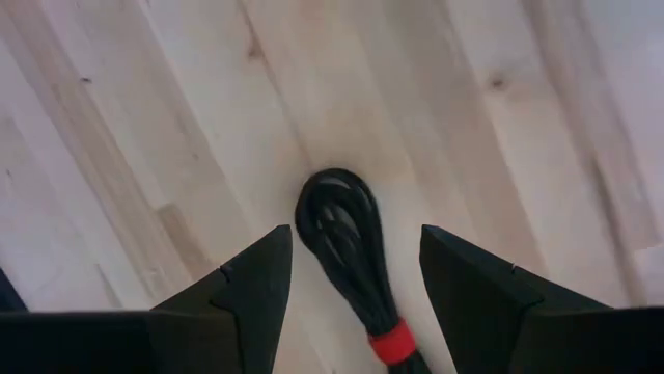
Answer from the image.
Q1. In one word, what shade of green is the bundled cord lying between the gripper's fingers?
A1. Black

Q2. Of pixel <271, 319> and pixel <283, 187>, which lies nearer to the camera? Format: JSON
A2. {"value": "pixel <271, 319>"}

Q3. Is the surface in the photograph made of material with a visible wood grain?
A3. Yes, the surface shows a visible wood grain.

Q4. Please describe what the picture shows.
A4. The picture shows a bundled black cord held by a red band on a pale wooden surface, with two dark gripper fingers at the lower edge.

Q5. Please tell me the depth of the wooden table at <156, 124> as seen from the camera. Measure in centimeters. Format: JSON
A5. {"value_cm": 17.5}

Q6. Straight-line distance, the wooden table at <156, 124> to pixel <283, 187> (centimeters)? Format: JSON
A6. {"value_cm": 7.4}

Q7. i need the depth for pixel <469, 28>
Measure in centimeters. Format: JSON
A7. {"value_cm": 16.0}

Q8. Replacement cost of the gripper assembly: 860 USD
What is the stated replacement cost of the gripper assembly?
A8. The stated replacement cost is 860 USD.

